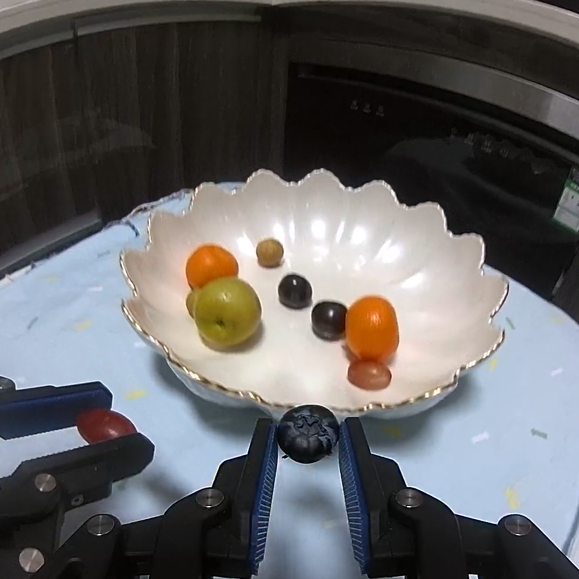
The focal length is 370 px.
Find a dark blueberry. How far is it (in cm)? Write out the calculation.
Position in the image: (307, 433)
Opposite edges: (307, 404), (307, 463)
Size in pixels = 463 - 404 = 59 px
Actual size ≈ 2.0 cm
Distance from the camera = focal length × actual size / size in pixels = 370 × 2.0 / 59 = 12.5 cm
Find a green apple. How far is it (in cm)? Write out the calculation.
Position in the image: (228, 310)
Opposite edges: (216, 279), (238, 343)
Size in pixels = √((238 - 216)² + (343 - 279)²) = 68 px
Actual size ≈ 4.7 cm
Distance from the camera = focal length × actual size / size in pixels = 370 × 4.7 / 68 = 25.6 cm
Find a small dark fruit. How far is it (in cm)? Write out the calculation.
Position in the image: (326, 313)
Opposite edges: (326, 339), (330, 300)
Size in pixels = √((330 - 326)² + (339 - 300)²) = 39 px
Actual size ≈ 2.9 cm
Distance from the camera = focal length × actual size / size in pixels = 370 × 2.9 / 39 = 27.5 cm
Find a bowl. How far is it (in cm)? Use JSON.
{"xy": [356, 243], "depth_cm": 35.2}
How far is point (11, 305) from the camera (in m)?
0.280
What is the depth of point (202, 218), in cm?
31.9
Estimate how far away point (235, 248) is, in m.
0.342
